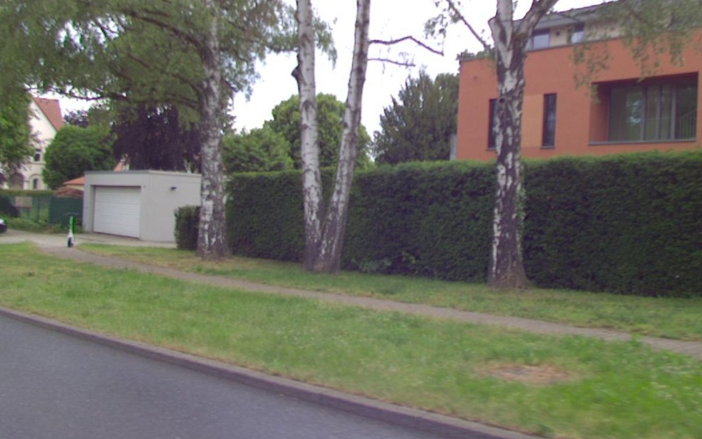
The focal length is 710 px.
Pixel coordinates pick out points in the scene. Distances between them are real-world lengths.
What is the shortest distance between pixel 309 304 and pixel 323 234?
6034 millimetres

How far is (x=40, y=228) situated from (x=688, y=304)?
34.0 meters

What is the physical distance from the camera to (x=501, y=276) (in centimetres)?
1521

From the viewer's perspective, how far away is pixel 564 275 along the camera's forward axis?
14.1 m

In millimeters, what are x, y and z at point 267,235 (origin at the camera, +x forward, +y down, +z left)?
(21487, 481, 2467)

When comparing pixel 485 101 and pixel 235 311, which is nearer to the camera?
pixel 235 311

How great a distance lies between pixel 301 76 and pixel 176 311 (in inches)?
284

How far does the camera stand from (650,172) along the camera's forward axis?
12792mm

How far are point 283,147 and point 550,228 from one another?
96.8 ft

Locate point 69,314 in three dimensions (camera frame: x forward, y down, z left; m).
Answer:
(10.02, 1.26, 3.88)

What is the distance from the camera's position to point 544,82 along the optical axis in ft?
96.1

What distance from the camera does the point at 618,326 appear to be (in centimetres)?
919

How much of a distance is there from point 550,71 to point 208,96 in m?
15.5

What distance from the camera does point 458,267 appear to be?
634 inches

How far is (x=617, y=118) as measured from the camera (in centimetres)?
2910

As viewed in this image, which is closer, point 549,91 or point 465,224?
point 465,224

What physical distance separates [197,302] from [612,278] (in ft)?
25.0

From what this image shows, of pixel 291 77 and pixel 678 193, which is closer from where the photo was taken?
pixel 678 193

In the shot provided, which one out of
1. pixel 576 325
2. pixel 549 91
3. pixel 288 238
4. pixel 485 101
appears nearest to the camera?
pixel 576 325

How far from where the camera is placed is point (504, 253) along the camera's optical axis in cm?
1279

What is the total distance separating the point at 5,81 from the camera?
2189 centimetres

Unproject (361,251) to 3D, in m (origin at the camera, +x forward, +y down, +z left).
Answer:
(18.61, 0.80, -0.28)

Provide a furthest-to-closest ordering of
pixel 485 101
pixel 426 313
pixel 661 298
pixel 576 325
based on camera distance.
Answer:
pixel 485 101 → pixel 661 298 → pixel 426 313 → pixel 576 325
